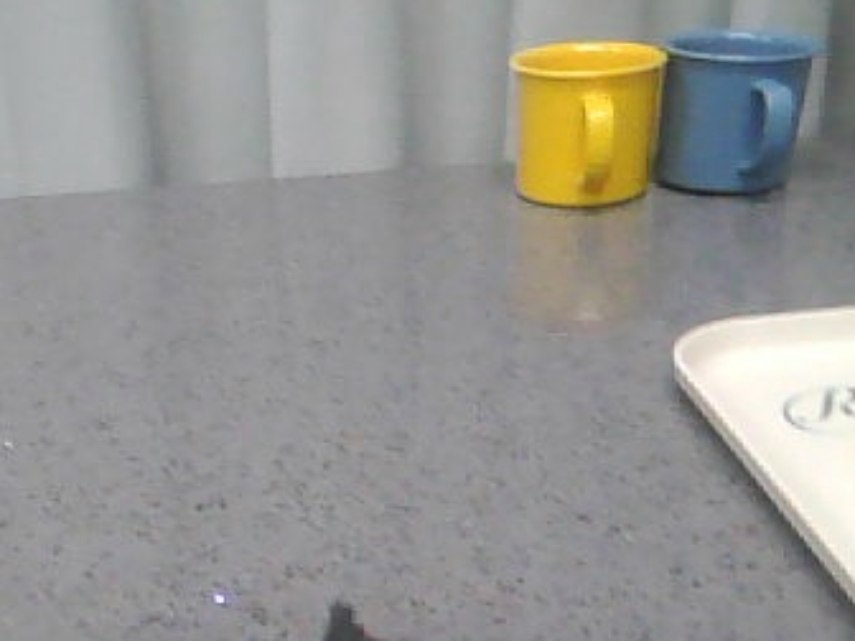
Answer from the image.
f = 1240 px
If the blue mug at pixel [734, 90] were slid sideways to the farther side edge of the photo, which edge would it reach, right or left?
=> left
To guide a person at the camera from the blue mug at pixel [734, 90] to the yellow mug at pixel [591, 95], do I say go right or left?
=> left
